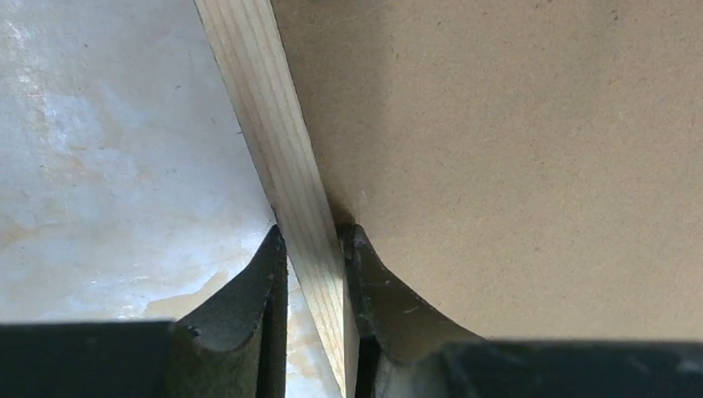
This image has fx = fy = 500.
Input: What is the depth separation between the spot at (273, 285) and the spot at (471, 121), the farther of the two?
Output: Depth difference is 0.046 meters.
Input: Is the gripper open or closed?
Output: The gripper is partly open, with its fingers on either side of the pale strip.
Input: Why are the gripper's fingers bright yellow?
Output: The gripper's fingers aren't yellow; they are dark grey or black.
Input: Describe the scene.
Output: Two dark gripper fingers are positioned on either side of a pale strip with visible wood grain. A flat brown board or sheet lies to the right of the strip. To the left is a pale, bluish-white surface with tan stains.
Input: Is distance camera to the backing at pixel (569, 128) smaller than 0.2 meters? Write 1 for yes and 0 for no.
Output: 1
